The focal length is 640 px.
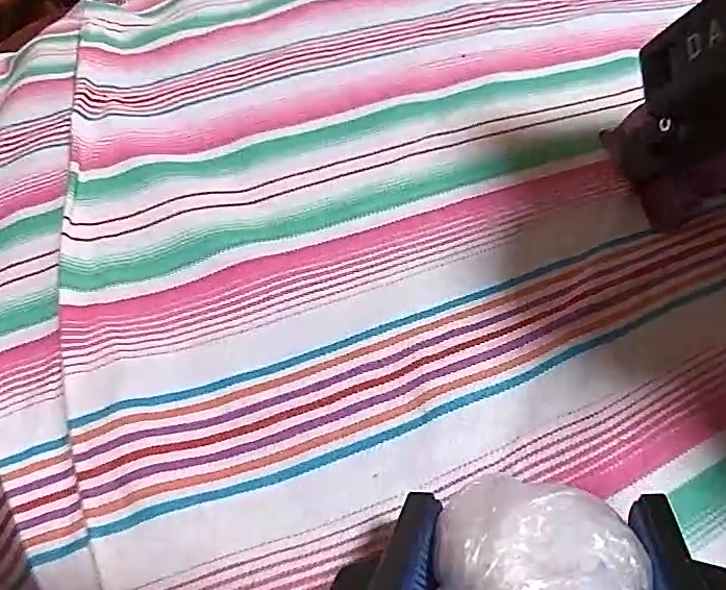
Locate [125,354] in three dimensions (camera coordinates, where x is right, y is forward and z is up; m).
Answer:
(-0.067, 0.170, -0.015)

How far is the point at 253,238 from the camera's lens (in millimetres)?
202

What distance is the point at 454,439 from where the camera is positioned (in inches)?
5.81

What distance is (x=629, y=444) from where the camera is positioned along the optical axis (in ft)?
0.461

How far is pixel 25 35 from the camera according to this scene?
53.6 centimetres

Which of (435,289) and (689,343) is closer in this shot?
(689,343)

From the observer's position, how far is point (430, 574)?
0.328ft

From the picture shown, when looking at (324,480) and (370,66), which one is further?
(370,66)

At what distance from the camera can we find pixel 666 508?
0.329ft

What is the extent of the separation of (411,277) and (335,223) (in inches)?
1.37

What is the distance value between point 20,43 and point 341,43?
1.405 ft

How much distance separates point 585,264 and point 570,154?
58 millimetres

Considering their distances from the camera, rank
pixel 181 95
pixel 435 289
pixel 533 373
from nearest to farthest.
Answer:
pixel 533 373
pixel 435 289
pixel 181 95

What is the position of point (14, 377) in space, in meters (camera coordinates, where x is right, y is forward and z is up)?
(-0.107, 0.172, -0.022)

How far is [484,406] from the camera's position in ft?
0.503

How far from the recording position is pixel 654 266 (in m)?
0.182

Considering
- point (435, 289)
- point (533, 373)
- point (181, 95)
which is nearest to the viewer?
point (533, 373)

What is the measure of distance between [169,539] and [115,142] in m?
0.164

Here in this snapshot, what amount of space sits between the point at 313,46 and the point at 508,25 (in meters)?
0.097

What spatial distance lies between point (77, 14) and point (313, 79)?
0.756ft

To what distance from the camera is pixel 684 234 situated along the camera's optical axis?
190 millimetres

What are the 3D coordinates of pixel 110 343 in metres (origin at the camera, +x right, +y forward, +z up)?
(-0.073, 0.173, -0.012)

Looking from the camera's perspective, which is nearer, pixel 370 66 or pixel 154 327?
pixel 154 327
